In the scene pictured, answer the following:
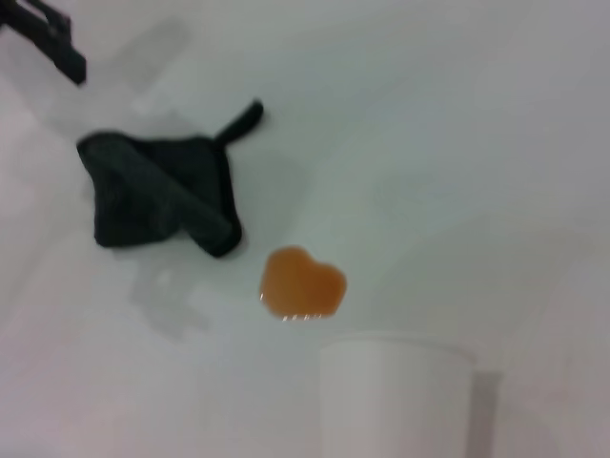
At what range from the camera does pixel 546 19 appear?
40.6cm

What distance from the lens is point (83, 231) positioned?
1.291 ft

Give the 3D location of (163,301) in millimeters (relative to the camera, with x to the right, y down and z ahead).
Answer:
(-89, 43, 348)

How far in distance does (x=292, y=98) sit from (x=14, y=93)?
252 millimetres

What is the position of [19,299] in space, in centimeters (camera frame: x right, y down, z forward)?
(-18.8, 4.4, 37.5)

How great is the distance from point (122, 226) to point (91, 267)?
0.112ft

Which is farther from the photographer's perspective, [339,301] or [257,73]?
[257,73]

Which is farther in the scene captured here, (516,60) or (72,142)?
(72,142)

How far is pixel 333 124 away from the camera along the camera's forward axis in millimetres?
396

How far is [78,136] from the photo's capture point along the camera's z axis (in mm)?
447

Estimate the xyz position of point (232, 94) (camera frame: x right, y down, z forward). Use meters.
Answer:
(-0.059, -0.102, 0.433)

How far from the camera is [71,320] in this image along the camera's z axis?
1.170ft

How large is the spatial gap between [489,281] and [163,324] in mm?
187

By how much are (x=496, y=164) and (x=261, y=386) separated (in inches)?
7.44

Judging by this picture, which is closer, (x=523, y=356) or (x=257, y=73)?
(x=523, y=356)

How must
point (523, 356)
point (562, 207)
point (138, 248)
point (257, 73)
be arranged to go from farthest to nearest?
point (257, 73)
point (138, 248)
point (562, 207)
point (523, 356)

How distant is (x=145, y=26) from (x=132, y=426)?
1.135 feet

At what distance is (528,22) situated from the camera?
1.339 feet

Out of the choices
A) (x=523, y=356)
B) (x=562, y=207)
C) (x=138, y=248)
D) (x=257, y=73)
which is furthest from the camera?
(x=257, y=73)

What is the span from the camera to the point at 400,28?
434 mm

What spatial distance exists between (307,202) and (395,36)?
156 mm

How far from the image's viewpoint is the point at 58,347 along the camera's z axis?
1.141 feet

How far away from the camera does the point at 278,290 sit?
334 millimetres
